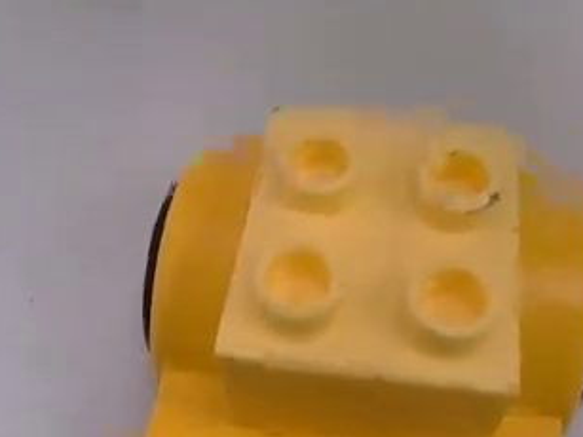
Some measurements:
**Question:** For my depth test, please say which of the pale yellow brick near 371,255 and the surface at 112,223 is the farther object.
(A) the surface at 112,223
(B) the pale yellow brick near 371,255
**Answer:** (A)

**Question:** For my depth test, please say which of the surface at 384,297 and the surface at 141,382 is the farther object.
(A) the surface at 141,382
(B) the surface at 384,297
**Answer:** (A)

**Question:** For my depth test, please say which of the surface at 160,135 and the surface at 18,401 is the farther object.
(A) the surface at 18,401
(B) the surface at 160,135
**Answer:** (B)

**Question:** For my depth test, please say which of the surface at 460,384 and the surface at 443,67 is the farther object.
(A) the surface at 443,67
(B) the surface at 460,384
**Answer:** (A)

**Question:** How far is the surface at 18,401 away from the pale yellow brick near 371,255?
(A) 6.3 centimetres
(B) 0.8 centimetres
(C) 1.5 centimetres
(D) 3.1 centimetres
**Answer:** (A)

